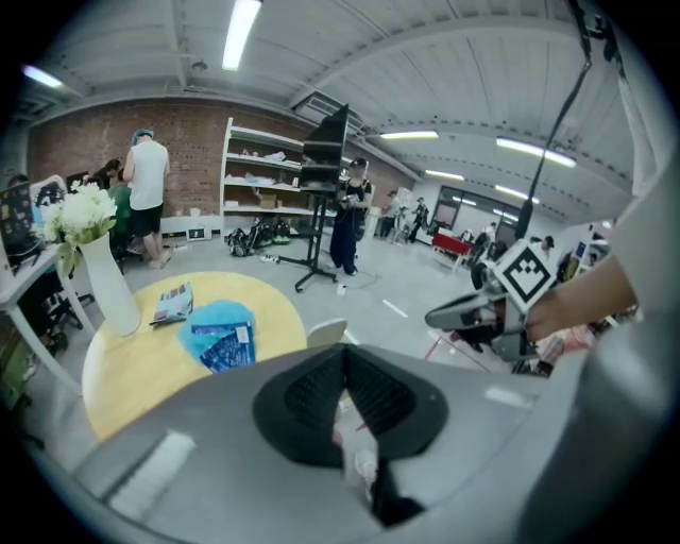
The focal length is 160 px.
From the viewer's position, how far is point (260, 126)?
7.513ft

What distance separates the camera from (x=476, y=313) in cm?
17.8

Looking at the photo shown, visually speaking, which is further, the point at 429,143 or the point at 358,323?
the point at 429,143

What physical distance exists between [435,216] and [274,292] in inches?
283.45

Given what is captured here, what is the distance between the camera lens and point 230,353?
0.247 m

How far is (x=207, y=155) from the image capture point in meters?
1.984

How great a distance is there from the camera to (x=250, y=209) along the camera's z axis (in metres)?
2.417

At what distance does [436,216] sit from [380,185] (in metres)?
2.885

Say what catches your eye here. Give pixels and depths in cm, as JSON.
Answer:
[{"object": "shelves", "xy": [262, 186], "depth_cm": 240.2}, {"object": "wrapper", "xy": [218, 322], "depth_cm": 26.6}]

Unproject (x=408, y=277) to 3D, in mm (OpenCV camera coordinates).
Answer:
(1176, 242, 2659)

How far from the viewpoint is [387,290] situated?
6.935 ft

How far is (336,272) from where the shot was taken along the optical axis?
229.1 centimetres

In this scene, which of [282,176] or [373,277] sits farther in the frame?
[282,176]

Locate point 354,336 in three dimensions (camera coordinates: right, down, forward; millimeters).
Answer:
(114, 616, 1289)

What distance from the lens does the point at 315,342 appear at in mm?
573

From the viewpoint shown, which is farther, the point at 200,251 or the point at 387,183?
the point at 387,183

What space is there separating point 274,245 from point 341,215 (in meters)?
1.362

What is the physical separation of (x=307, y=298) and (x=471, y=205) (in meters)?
6.808
